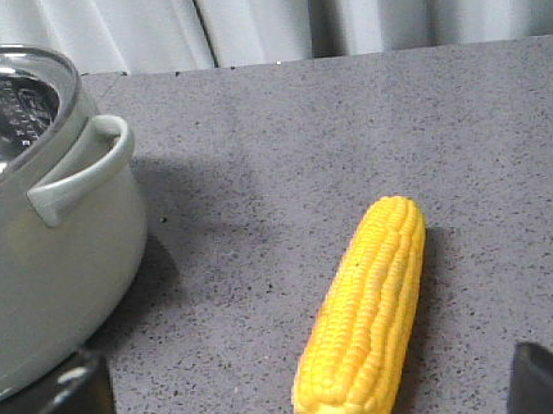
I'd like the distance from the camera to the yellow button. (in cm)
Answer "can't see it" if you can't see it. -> can't see it
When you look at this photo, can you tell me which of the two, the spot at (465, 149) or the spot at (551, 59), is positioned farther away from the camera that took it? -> Of the pair the spot at (465, 149) and the spot at (551, 59), the one farther out is the spot at (551, 59).
